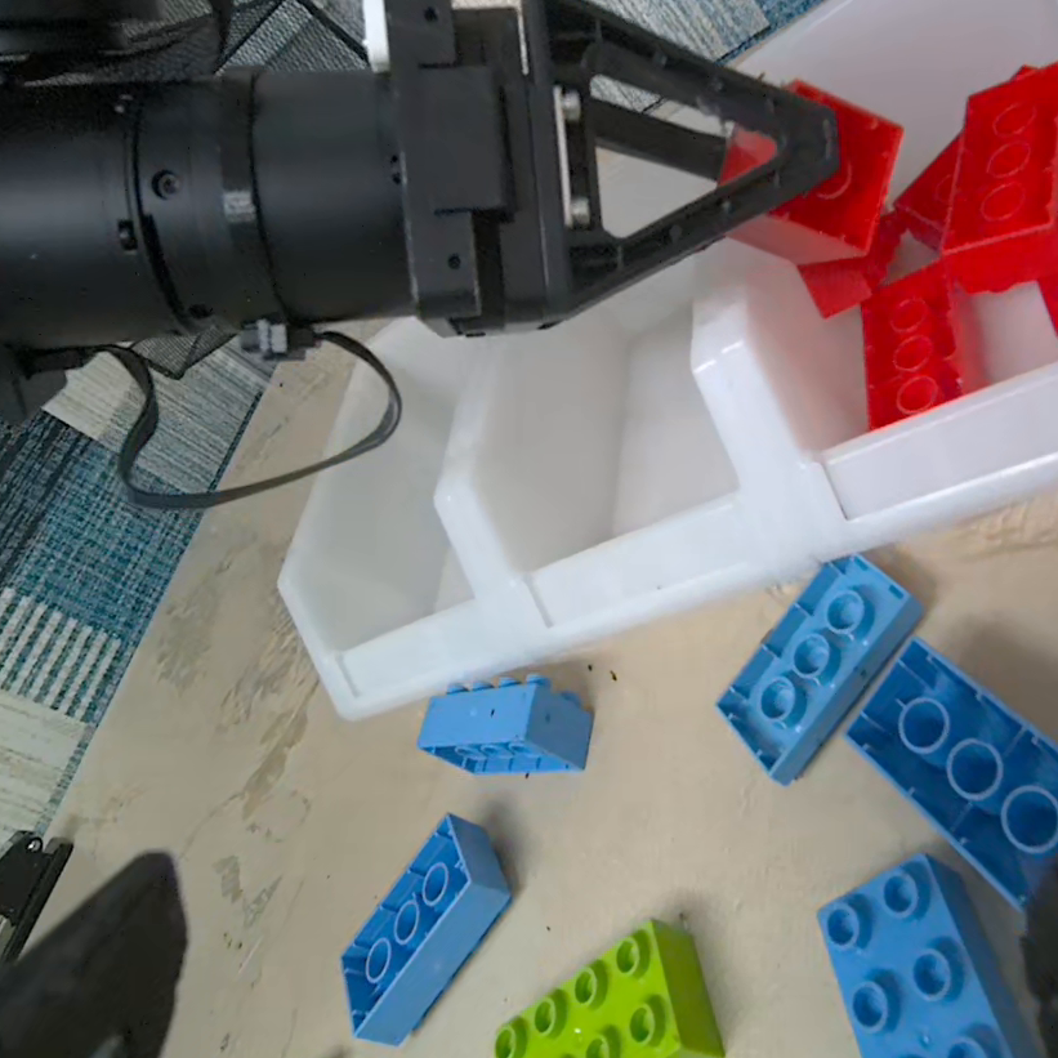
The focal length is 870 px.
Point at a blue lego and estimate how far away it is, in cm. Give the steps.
Pixel: (824, 654)
Opposite edges: (750, 750), (884, 574)
Apparent size = sqrt((884 - 750)**2 + (750 - 574)**2) = 221 px
Actual size ~ 6.5 cm
Depth = focal length * actual size / apparent size = 870 * 6.5 / 221 = 25.6 cm
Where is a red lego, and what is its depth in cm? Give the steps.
Pixel: (919, 326)
Opposite edges: (865, 362), (972, 320)
Apparent size = sqrt((972 - 865)**2 + (362 - 320)**2) = 115 px
Actual size ~ 3.5 cm
Depth = focal length * actual size / apparent size = 870 * 3.5 / 115 = 26.5 cm
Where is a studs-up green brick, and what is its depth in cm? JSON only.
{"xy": [610, 1045], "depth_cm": 23.0}
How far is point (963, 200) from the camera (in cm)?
26.3
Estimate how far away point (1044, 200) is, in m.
0.25
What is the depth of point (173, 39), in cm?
20.1
